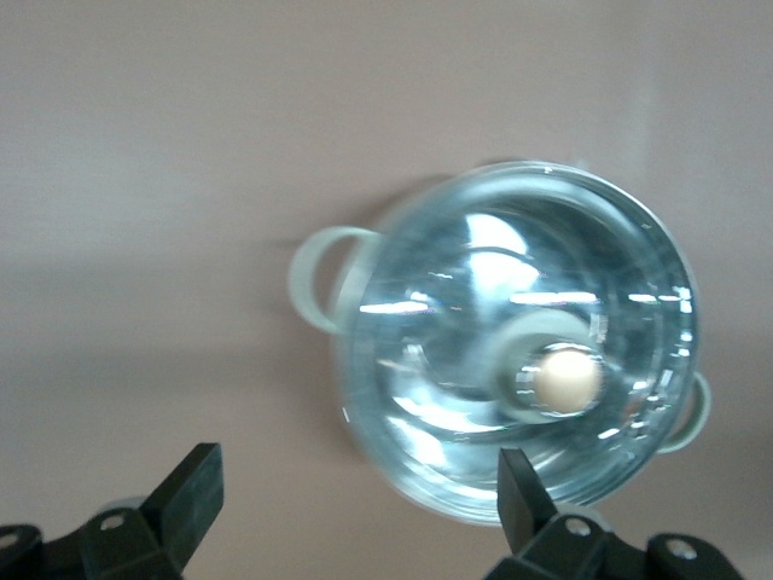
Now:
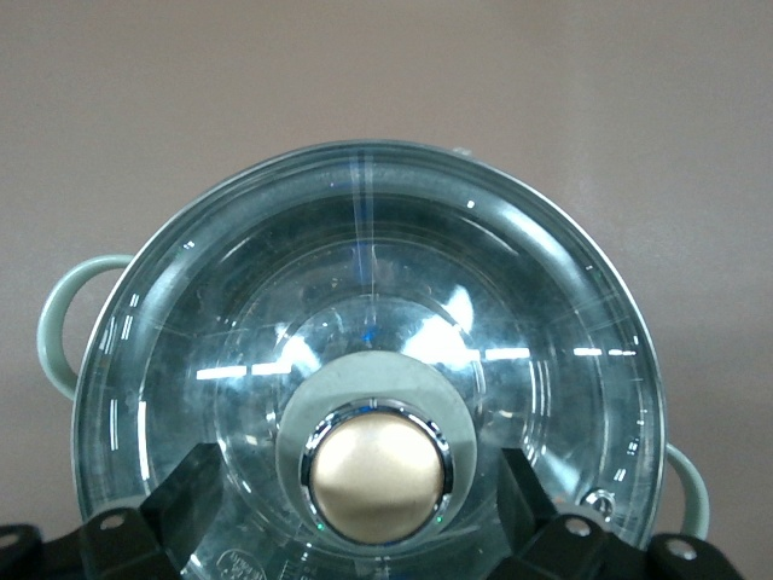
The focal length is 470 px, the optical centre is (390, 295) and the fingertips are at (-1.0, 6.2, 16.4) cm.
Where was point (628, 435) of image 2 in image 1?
[669, 359]
